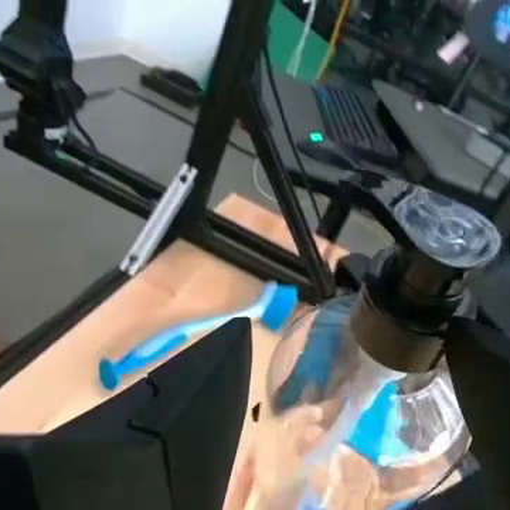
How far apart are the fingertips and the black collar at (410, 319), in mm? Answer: 13
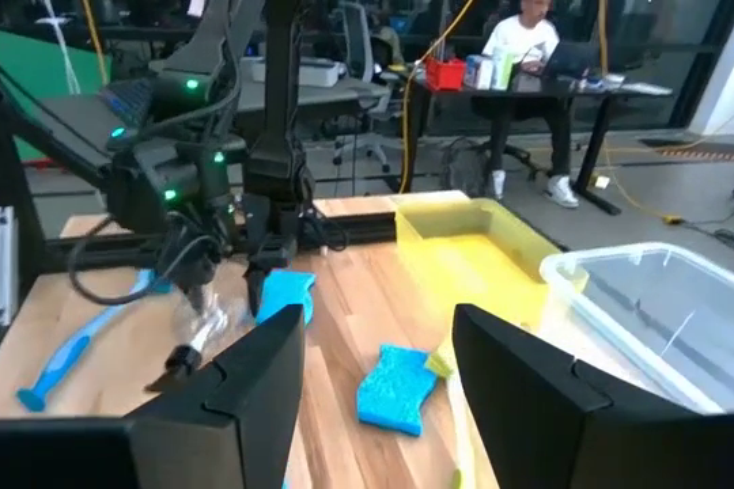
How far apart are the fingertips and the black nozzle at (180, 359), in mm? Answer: 389
